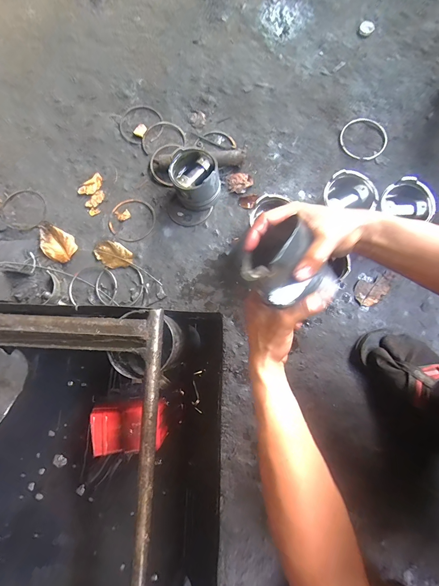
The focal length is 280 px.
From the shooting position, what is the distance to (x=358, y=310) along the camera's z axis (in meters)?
0.541

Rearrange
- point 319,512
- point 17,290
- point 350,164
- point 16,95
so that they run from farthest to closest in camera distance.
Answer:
point 16,95
point 350,164
point 17,290
point 319,512

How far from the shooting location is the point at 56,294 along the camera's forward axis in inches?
21.94

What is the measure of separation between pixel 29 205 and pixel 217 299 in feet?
1.516

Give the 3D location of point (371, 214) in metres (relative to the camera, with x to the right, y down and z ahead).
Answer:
(0.183, -0.094, 0.334)

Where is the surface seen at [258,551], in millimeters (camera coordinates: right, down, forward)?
(70, 463, 498)

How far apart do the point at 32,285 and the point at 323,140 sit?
693mm

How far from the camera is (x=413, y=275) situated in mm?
349

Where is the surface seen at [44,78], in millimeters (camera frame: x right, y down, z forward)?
(-421, -516, 667)

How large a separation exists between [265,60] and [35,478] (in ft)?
3.287

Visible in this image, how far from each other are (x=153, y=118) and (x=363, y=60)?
0.504 meters

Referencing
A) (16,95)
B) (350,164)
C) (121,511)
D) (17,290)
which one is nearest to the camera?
(121,511)

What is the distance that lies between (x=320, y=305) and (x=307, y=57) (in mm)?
670

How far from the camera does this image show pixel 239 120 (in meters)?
0.648

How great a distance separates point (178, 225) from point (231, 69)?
15.79 inches

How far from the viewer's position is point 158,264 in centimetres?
57.6

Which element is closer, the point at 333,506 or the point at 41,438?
the point at 333,506

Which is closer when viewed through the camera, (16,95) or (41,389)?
(41,389)

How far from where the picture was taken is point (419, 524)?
48.7 cm

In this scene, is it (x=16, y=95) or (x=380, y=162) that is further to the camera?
(x=16, y=95)

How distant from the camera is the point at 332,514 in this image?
0.940 ft

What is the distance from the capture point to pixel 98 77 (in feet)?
2.152

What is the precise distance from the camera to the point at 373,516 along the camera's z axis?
488 millimetres
